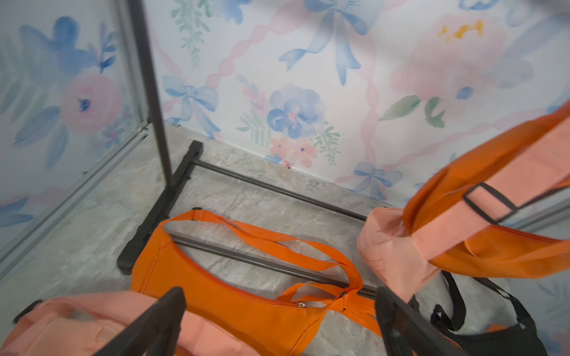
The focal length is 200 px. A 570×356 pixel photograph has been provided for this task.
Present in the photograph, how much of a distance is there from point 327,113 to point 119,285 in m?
0.525

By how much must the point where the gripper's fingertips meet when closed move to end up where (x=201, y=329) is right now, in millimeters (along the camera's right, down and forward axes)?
(-114, 147, 190)

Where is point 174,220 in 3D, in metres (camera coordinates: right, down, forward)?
(-0.199, 0.068, 0.373)

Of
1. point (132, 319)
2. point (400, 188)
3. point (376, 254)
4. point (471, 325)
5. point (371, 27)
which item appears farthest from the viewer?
point (400, 188)

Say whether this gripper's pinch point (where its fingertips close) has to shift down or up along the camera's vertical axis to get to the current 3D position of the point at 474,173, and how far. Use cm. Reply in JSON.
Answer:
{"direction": "up", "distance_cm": 6.1}

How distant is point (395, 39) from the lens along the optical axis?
0.387 metres

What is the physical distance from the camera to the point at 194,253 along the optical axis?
14.80 inches

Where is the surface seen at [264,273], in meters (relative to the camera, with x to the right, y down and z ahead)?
(-0.031, 0.169, 0.392)

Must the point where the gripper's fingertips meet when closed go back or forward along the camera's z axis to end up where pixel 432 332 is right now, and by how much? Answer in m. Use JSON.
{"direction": "back", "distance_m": 0.030}

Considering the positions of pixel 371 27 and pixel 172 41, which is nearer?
pixel 371 27

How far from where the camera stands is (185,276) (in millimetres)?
334

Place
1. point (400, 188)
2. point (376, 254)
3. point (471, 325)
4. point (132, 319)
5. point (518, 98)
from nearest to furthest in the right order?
point (132, 319) → point (376, 254) → point (518, 98) → point (471, 325) → point (400, 188)

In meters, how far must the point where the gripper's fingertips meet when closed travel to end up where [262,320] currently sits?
0.278

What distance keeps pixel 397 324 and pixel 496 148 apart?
12.24 inches

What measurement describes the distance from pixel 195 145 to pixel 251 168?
5.91 inches

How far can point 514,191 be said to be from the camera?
9.13 inches

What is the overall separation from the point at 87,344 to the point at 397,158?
0.680 metres

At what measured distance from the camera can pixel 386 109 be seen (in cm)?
47.7

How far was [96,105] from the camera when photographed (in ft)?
1.398

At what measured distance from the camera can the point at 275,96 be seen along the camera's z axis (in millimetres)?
492

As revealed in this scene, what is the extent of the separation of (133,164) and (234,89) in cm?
28.4

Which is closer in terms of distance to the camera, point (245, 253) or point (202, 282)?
point (202, 282)

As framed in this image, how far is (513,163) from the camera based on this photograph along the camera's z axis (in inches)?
9.37

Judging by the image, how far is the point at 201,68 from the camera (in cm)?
47.1

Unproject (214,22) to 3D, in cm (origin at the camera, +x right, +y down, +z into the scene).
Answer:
(-13.6, -30.5, 40.7)

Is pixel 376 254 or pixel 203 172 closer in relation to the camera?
pixel 376 254

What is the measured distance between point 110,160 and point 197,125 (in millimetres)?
221
